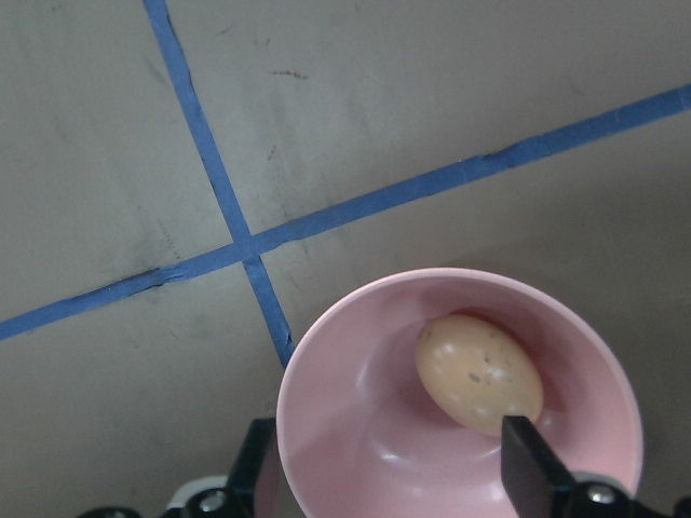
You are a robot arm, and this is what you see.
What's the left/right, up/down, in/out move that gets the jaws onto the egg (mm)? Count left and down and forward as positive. [-36, -12, 31]
